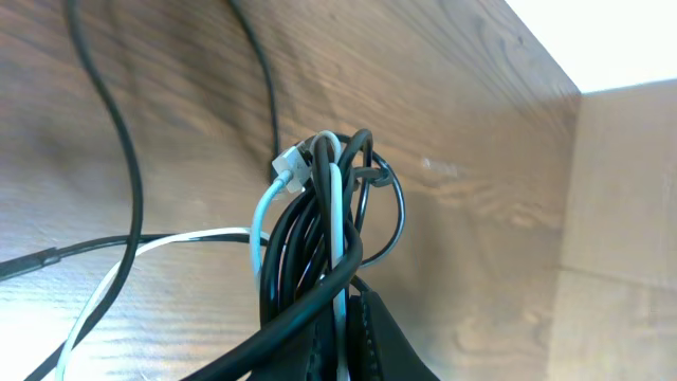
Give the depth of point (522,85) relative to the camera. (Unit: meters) 0.614 m
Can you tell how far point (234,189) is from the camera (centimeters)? 28.3 cm
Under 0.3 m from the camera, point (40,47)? yep
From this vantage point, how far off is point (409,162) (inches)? 16.7 in
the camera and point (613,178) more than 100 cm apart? nope
